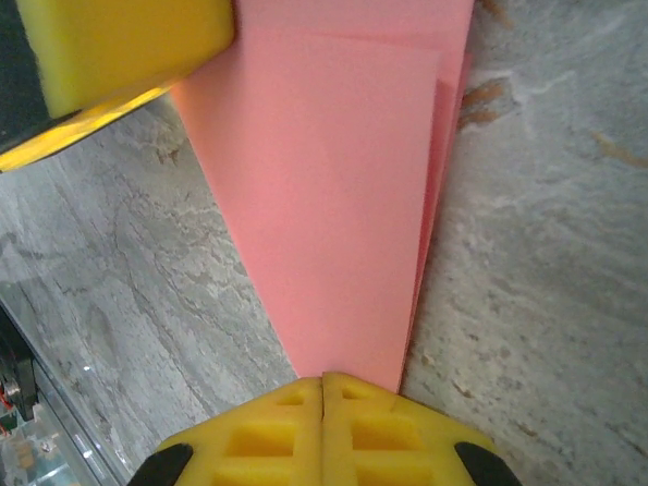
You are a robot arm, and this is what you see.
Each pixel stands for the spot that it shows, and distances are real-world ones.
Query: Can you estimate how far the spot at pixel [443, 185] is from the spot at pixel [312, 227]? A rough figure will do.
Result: My estimate is 3 cm.
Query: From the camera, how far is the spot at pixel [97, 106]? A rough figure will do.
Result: Approximately 7 cm.
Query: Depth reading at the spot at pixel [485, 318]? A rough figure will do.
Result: Looks like 7 cm.
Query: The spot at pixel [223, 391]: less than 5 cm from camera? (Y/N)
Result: N
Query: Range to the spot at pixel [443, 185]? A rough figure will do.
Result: It's 7 cm away.
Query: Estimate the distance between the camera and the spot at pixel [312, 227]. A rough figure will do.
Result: Depth: 8 cm.
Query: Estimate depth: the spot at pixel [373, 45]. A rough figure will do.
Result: Roughly 7 cm.
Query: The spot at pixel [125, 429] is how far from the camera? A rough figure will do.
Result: Looks like 20 cm.
